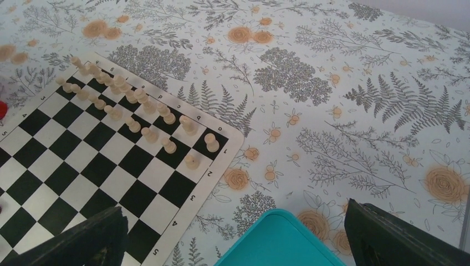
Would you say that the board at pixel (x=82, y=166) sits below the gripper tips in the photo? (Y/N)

N

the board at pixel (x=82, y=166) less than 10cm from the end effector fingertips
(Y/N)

N

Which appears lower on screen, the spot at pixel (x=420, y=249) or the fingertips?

the spot at pixel (x=420, y=249)

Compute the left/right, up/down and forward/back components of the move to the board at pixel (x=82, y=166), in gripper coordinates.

22.4cm left / 11.1cm down / 20.3cm forward

